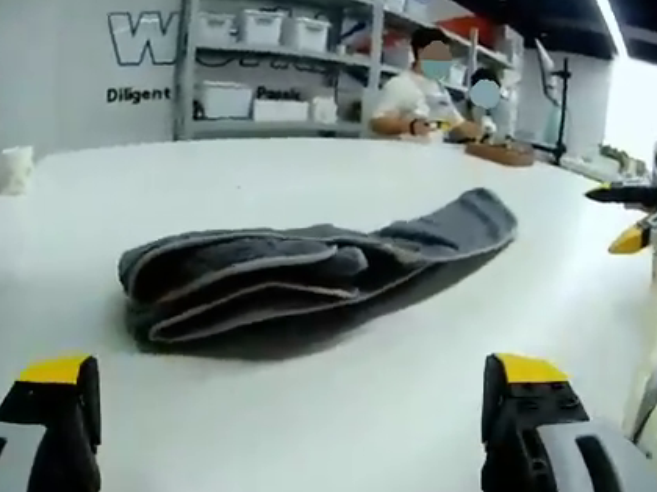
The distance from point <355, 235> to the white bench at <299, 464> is 178 mm.
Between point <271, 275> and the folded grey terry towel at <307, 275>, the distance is 25 mm.
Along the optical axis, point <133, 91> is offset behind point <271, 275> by 1834 mm.
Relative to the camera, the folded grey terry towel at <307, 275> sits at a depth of 218 mm.
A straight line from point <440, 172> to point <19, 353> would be 929 mm long.
